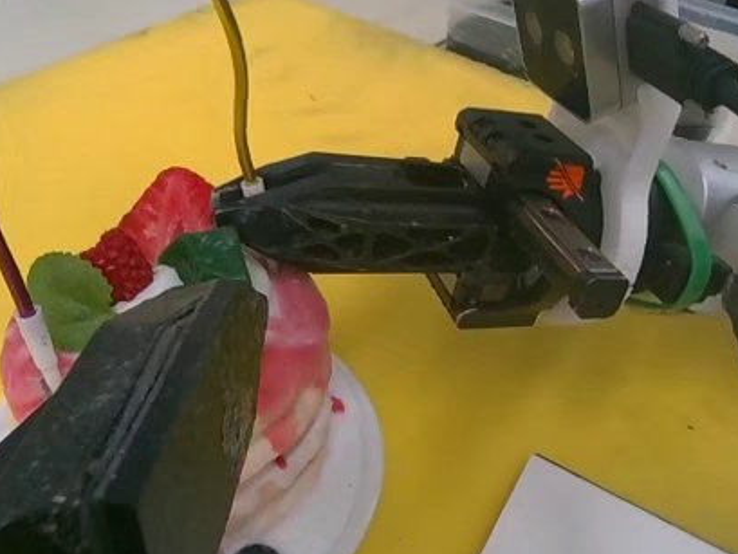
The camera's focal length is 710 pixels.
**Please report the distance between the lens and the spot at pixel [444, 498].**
9.0 in

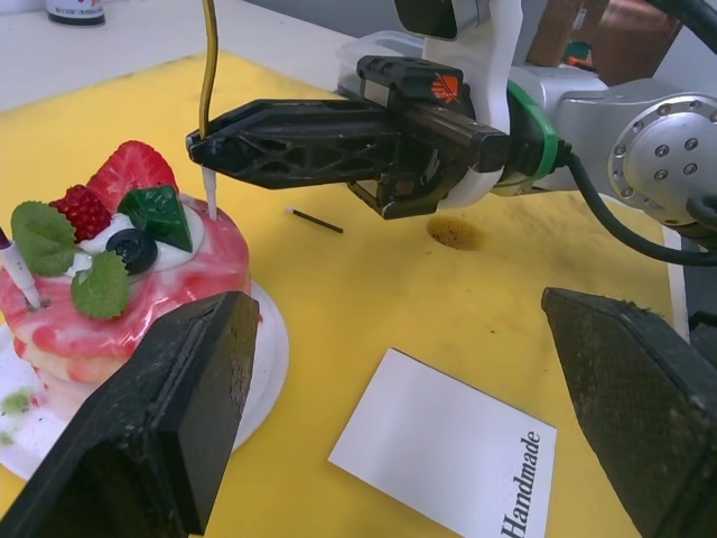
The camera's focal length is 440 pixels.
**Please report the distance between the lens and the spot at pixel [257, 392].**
7.2 in

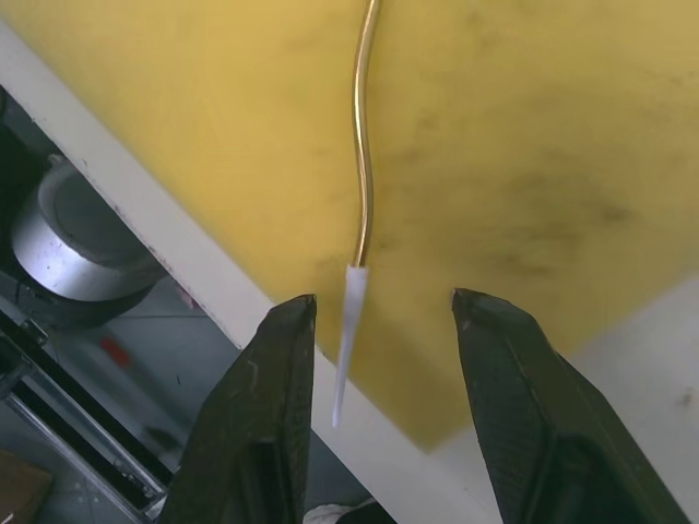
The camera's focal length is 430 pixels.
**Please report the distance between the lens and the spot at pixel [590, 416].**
2.4 in

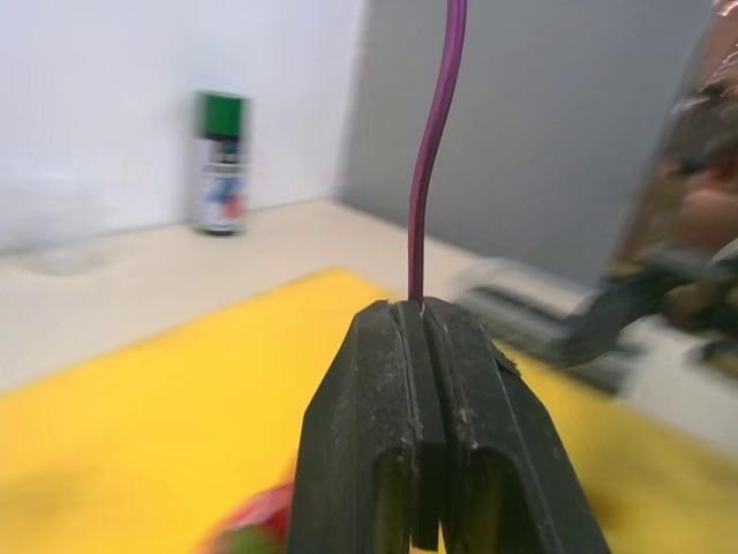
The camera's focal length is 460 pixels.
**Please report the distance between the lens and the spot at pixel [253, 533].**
6.6 in

